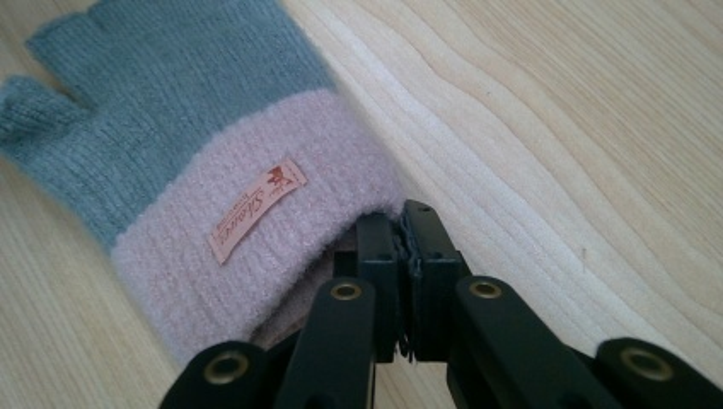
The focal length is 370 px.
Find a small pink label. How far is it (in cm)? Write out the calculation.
Location: (256, 208)
Edge pixels: (212, 249), (295, 166)
Size in pixels = √((295 − 212)² + (249 − 166)²) = 117 px
Physical size ≈ 3.7 cm
Distance = focal length × physical size ÷ size in pixels = 370 × 3.7 ÷ 117 = 11.7 cm
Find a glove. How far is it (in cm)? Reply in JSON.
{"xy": [186, 145], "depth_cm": 14.1}
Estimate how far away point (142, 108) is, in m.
0.148
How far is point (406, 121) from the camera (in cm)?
15.8
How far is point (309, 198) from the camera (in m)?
0.106
